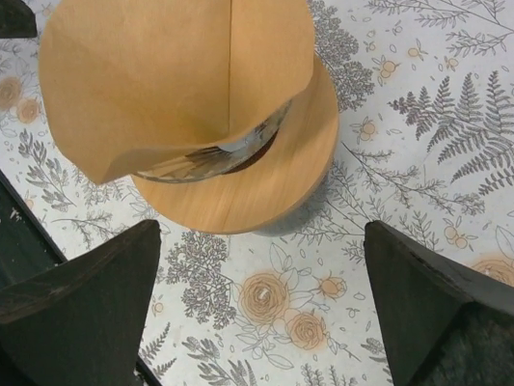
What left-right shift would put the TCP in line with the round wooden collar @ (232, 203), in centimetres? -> left by 1.5 centimeters
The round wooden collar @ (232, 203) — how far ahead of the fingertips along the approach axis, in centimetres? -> about 4.4 centimeters
